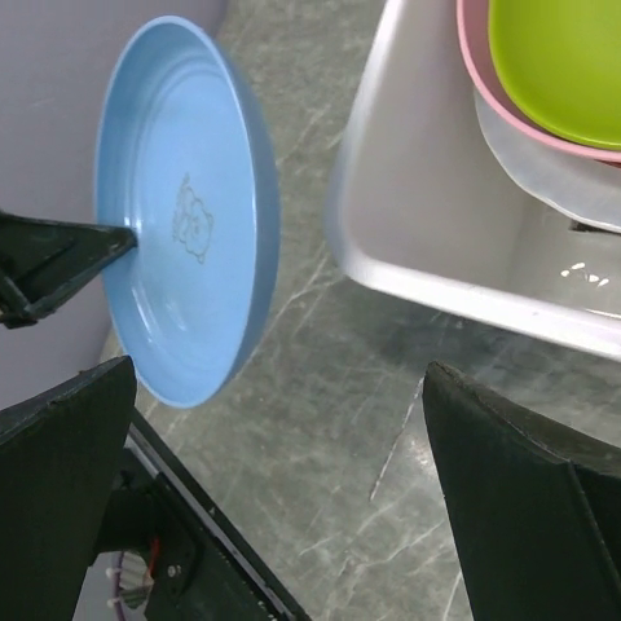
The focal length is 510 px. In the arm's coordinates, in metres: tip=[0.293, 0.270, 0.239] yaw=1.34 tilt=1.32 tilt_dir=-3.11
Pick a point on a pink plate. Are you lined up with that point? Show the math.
Pink plate: at (474, 61)
Where the gripper would land if it went straight down: (561, 428)
Offset right in the image ≈ 0.041 m, after correcting for the viewing angle (in raw pixels, the point is left of the landing spot)
Offset up in the image ≈ 0.138 m
Image right, in the arm's axes = (cos(yaw), sin(yaw)) = (cos(1.34), sin(1.34)) = (0.229, 0.973)
Image up, in the arm's axes = (-sin(yaw), cos(yaw)) = (-0.973, 0.229)
Move = offset right × image right + offset up × image up = 0.041 × (0.229, 0.973) + 0.138 × (-0.973, 0.229) = (-0.125, 0.071) m
New position = tip + move = (0.293, 0.270) + (-0.125, 0.071) = (0.168, 0.341) m
Distance to move = √((-0.125)² + 0.071²) = 0.144 m
Lined up (within 0.02 m)? 0.144 ≥ 0.02, so no
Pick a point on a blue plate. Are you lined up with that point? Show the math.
Blue plate: at (186, 175)
Where the gripper would land if it went straight down: (561, 428)
Offset right in the image ≈ -0.103 m
Offset up in the image ≈ 0.129 m
Image right, in the arm's axes = (cos(yaw), sin(yaw)) = (cos(1.34), sin(1.34)) = (0.229, 0.973)
Image up, in the arm's axes = (-sin(yaw), cos(yaw)) = (-0.973, 0.229)
Move = offset right × image right + offset up × image up = -0.103 × (0.229, 0.973) + 0.129 × (-0.973, 0.229) = (-0.149, -0.071) m
New position = tip + move = (0.293, 0.270) + (-0.149, -0.071) = (0.144, 0.199) m
Distance to move = √((-0.149)² + (-0.071)²) = 0.165 m
Lined up (within 0.02 m)? 0.165 ≥ 0.02, so no
